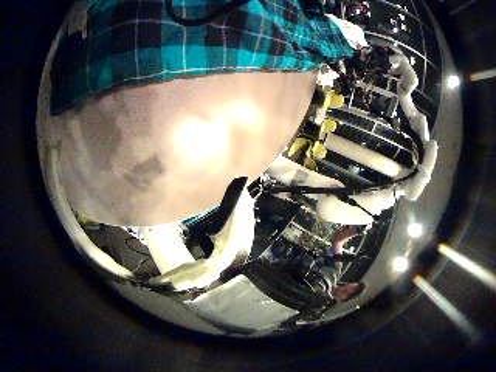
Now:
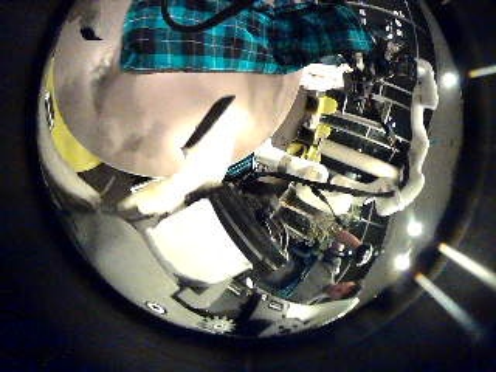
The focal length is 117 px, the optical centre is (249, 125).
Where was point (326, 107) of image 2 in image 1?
[332, 101]
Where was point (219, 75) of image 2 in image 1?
[209, 78]
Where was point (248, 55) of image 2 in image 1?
[261, 41]
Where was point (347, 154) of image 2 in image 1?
[353, 149]
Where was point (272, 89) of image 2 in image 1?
[289, 91]
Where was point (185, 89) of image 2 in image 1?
[146, 114]
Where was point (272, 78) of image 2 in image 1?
[289, 76]
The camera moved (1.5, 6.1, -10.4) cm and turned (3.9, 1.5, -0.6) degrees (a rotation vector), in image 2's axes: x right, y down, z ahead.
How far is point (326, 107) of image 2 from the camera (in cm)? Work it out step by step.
Match in image 1: (332, 101)
Lens distortion: too large to triangulate
Estimated depth ~ 282.8 cm
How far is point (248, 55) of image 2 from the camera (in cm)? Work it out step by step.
Match in image 1: (261, 41)
Lens distortion: too large to triangulate
Estimated depth ~ 24.1 cm
